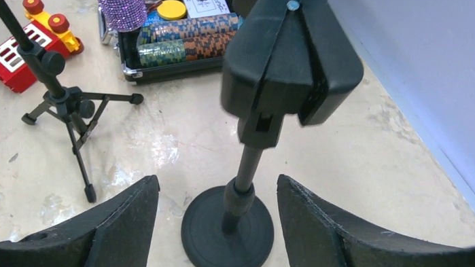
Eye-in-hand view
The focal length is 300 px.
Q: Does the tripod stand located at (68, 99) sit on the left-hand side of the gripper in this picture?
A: yes
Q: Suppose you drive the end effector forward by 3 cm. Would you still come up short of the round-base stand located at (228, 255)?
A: yes
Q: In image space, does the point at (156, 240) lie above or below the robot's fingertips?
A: The point at (156, 240) appears below the robot's fingertips in the picture.
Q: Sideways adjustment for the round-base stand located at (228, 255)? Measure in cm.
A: My estimate is 1.3 cm to the right.
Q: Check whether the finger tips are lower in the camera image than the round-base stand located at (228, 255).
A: No.
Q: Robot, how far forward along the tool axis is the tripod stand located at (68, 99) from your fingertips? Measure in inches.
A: About 6.6 in, forward only.
